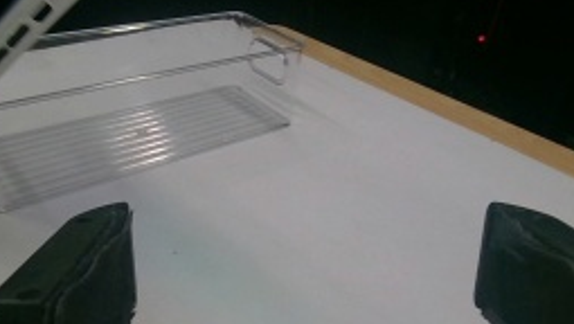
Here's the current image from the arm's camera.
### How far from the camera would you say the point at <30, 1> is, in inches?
Depth: 5.6 in.

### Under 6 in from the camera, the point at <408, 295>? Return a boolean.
False

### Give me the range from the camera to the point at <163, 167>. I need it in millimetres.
It's about 367 mm away.

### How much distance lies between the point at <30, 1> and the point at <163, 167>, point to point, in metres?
Close to 0.231 m.

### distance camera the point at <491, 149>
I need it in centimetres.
It's 45.4 cm away.

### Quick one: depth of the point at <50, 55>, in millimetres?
It's 404 mm away.

